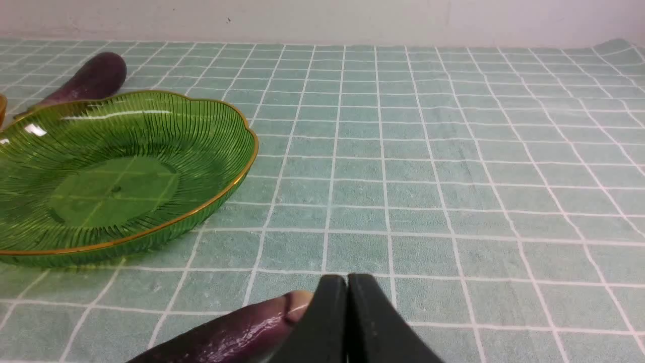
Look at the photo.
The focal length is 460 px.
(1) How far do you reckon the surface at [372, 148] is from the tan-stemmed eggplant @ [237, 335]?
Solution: Straight line: 0.268 m.
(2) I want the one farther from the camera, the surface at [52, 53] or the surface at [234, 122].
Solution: The surface at [52, 53] is more distant.
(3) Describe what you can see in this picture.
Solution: A green, glossy dish with a wavy rim sits at the left of a pale tiled surface with light grout lines. A long dark purple object with a tan end lies at the bottom near the dark gripper, and another dark purple object lies behind the dish. The right side of the surface is empty.
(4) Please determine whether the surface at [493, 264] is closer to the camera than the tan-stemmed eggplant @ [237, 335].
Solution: no
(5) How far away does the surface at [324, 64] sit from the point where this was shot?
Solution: I'd say 0.669 m.
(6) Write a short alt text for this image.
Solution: Green dish and dark purple objects on tiles
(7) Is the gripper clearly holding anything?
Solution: No, its dark tips look closed near a dark purple object with a tan end, but it isn't clearly holding anything.
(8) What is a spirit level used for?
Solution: It is used to check whether a surface is perfectly horizontal or vertical.
